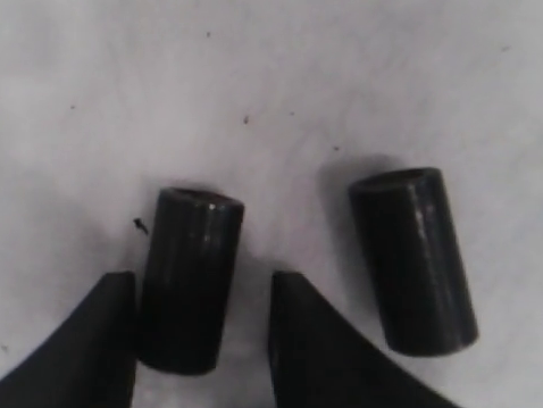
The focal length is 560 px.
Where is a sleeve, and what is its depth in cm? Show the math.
Location: (188, 279)
Edges: (144, 273), (230, 289)
Apparent size = √((230 - 144)² + (289 - 273)²) = 87 px
True size ≈ 1.7 cm
Distance = focal length · true size / apparent size = 560 · 1.7 / 87 = 10.9 cm
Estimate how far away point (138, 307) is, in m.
0.116
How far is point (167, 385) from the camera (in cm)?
12.2
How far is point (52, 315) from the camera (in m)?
0.121
